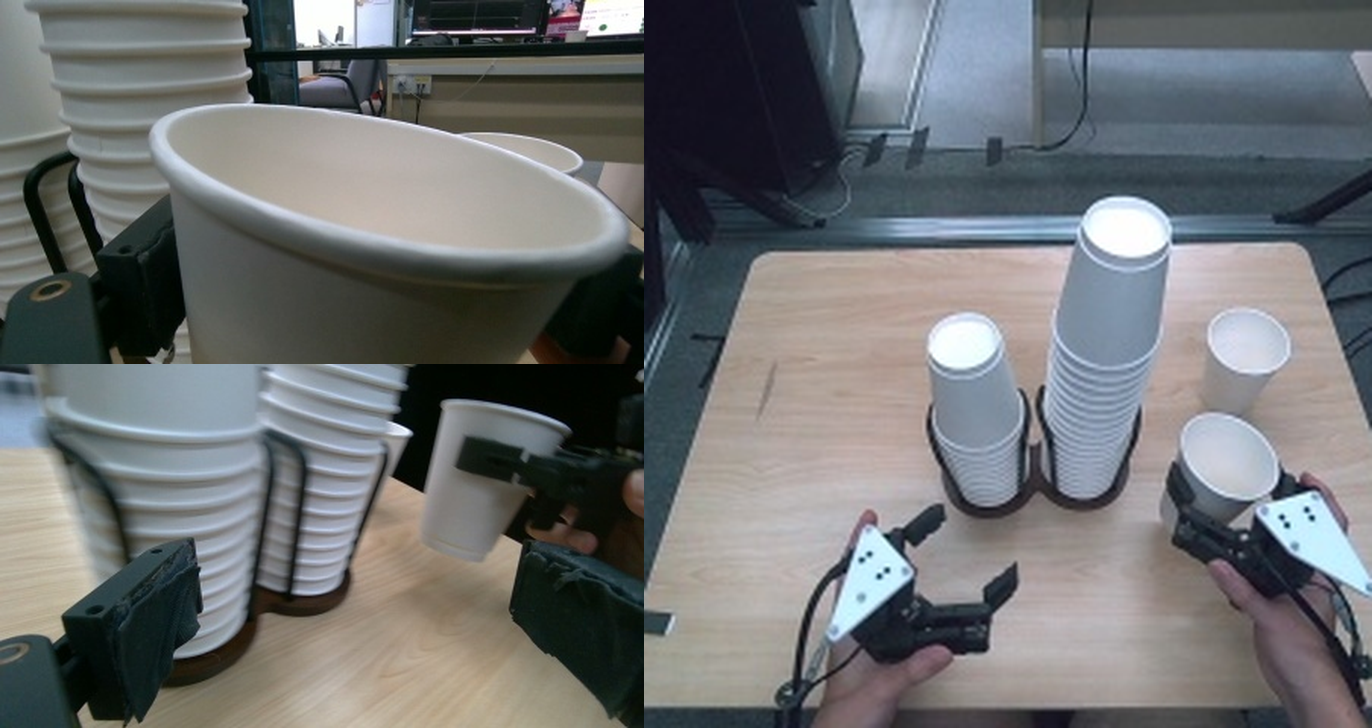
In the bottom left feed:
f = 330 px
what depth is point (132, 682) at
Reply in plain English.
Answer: Along the camera's viewing axis, point (132, 682) is 6.4 centimeters out.
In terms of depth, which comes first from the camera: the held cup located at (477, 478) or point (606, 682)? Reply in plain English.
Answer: Looking at the held cup located at (477, 478) and point (606, 682), what sits nearer the lens is point (606, 682).
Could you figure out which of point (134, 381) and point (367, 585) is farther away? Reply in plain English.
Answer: Between point (134, 381) and point (367, 585), the object deeper in the scene is point (367, 585).
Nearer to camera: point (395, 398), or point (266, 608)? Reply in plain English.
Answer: From the camera's viewpoint, the closer of point (395, 398) and point (266, 608) is point (395, 398).
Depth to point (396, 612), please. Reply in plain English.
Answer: From the look of it, point (396, 612) is 28.3 centimeters from the camera.
